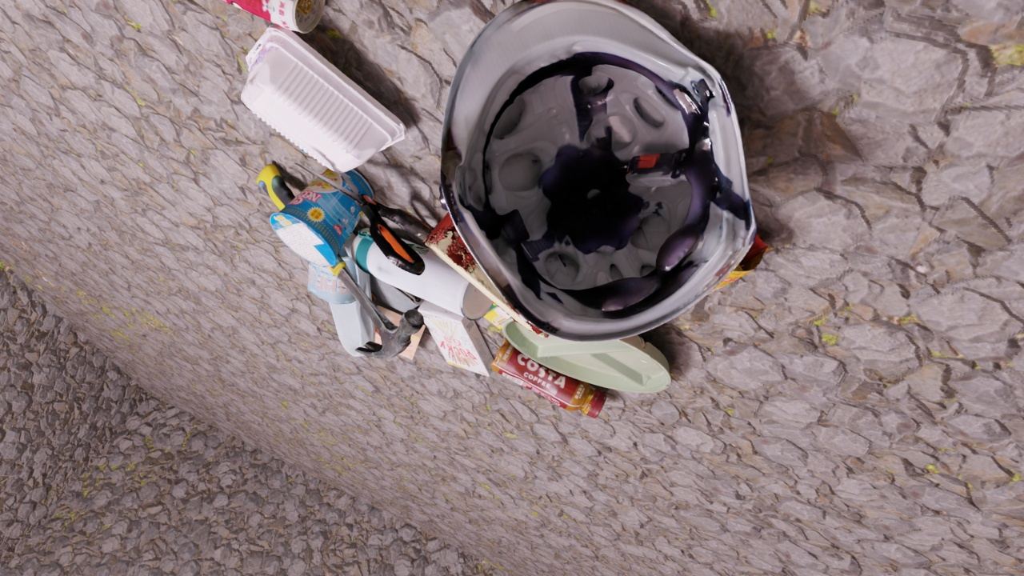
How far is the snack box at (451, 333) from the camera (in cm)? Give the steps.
Edges: (422, 302), (488, 375)
Real size across the view ~ 15.8 cm
Apparent size = sqrt((488 - 422)**2 + (375 - 302)**2) = 98 px
Focal length ~ 730 px
Distance from the camera = focal length * real size / apparent size = 730 * 15.8 / 98 = 117.7 cm
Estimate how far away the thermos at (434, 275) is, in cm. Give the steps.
Edges: (352, 241), (491, 304)
Real size across the view ~ 20.3 cm
Apparent size = sqrt((491 - 352)**2 + (304 - 241)**2) = 153 px
Distance from the camera = focal length * real size / apparent size = 730 * 20.3 / 153 = 96.9 cm
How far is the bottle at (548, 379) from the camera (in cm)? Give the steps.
Edges: (496, 354), (601, 409)
Real size across the view ~ 17.8 cm
Apparent size = sqrt((601 - 496)**2 + (409 - 354)**2) = 119 px
Distance from the camera = focal length * real size / apparent size = 730 * 17.8 / 119 = 109.2 cm
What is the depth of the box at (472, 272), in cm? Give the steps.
Edges: (445, 214), (545, 337)
Real size across the view ~ 17.7 cm
Apparent size = sqrt((545 - 445)**2 + (337 - 214)**2) = 159 px
Distance from the camera = focal length * real size / apparent size = 730 * 17.7 / 159 = 81.3 cm
